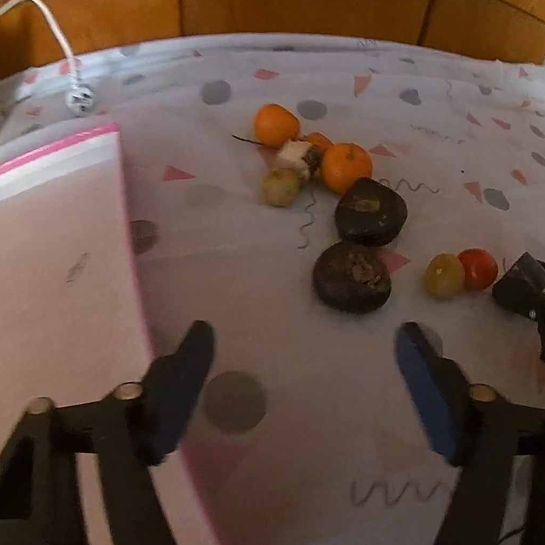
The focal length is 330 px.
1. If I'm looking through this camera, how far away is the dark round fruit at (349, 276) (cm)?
17.1
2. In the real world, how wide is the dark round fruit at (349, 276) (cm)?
4.3
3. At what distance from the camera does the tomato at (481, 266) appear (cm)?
19.0
